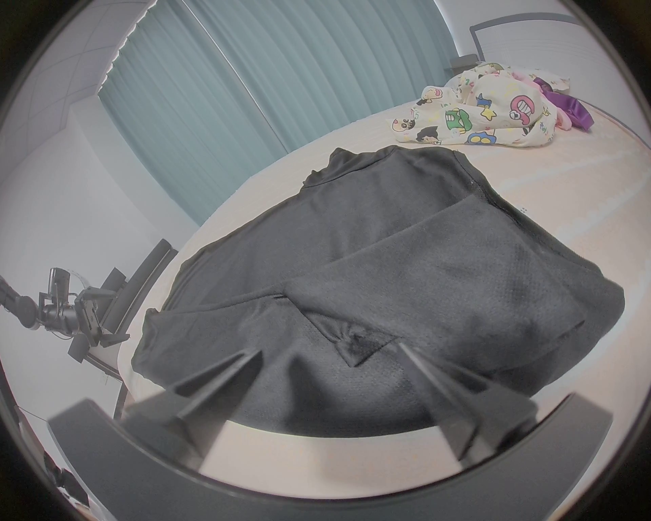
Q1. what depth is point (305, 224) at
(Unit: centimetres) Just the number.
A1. 22.0

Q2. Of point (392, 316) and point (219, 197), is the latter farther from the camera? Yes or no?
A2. Yes.

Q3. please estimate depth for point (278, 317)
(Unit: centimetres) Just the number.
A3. 12.3

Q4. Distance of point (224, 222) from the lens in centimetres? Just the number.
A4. 50.5

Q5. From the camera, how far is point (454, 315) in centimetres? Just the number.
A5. 6.8

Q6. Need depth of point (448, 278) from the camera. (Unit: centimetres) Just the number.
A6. 8.1

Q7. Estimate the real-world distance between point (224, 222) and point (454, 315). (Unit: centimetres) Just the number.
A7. 59.8

